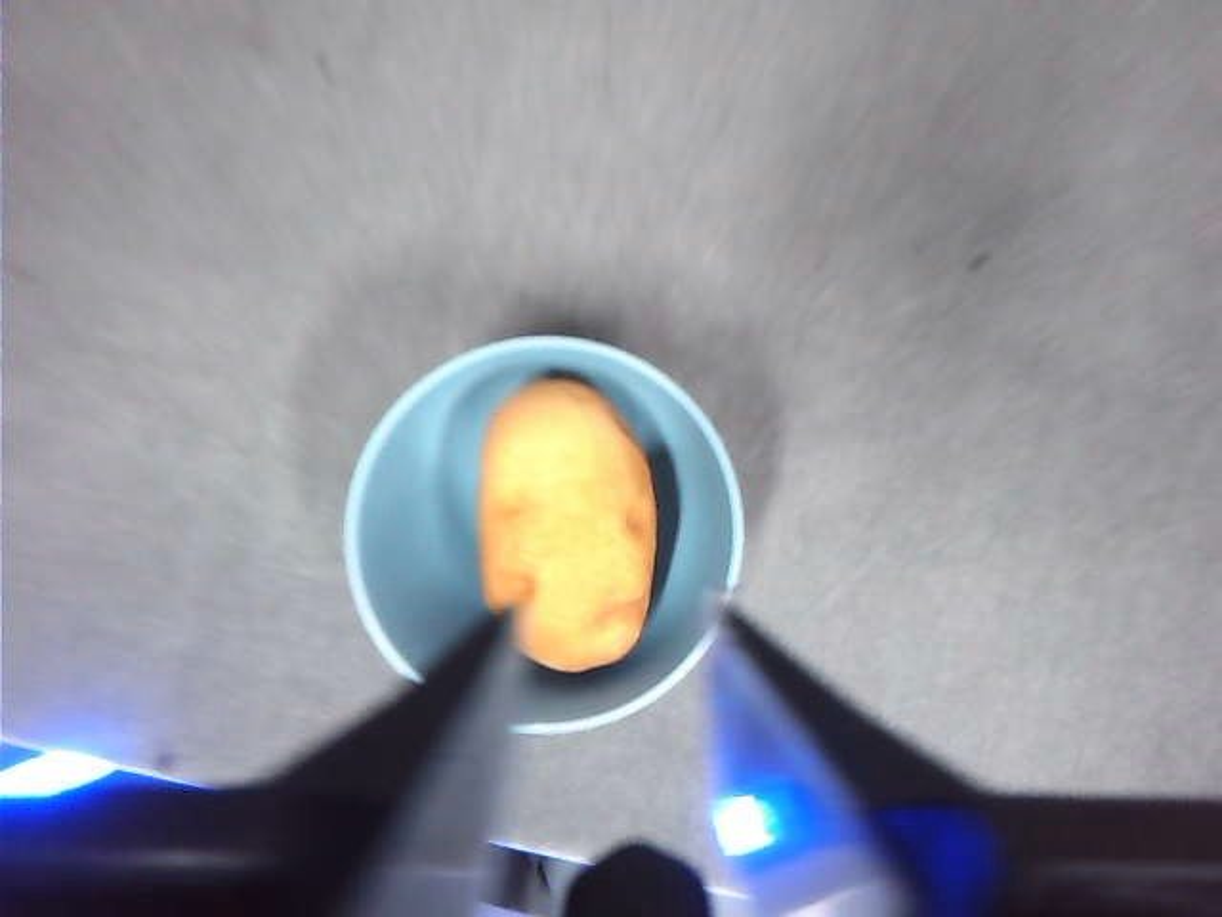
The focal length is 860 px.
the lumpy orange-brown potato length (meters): 0.090
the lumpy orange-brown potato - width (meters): 0.054
